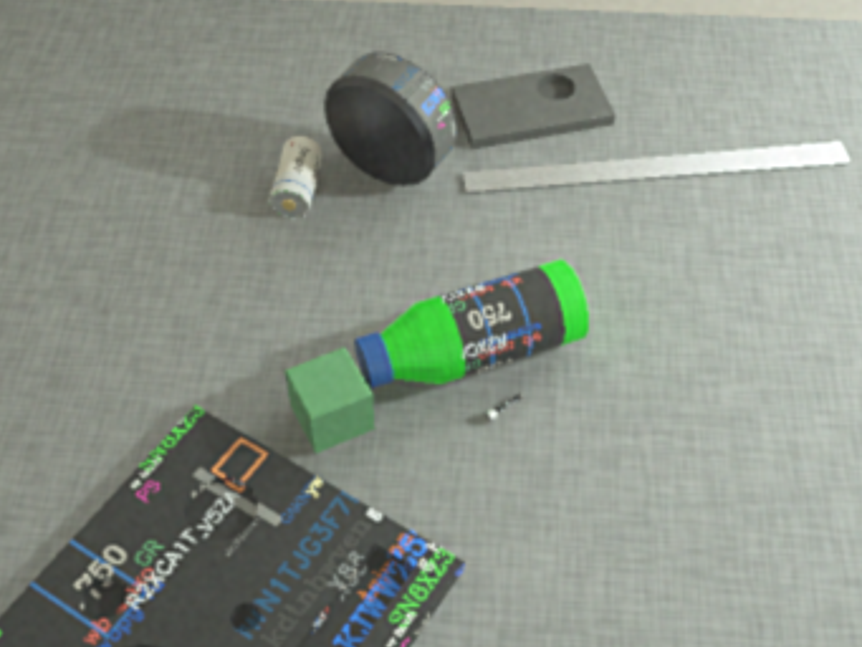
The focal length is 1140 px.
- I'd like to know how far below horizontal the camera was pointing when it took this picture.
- 52 deg
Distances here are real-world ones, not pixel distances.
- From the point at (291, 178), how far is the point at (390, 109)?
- 8.0 centimetres
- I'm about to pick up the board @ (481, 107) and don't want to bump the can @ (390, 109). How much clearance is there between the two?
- 2.9 centimetres
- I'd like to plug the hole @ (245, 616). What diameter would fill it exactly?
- 1.6 centimetres
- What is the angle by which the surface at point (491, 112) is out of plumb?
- 90 deg
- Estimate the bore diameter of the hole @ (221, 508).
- 3.9 centimetres
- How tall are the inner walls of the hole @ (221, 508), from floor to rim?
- 0.5 centimetres
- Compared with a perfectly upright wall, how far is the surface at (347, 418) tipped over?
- 1 deg
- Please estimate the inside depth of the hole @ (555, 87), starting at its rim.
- 0.9 centimetres
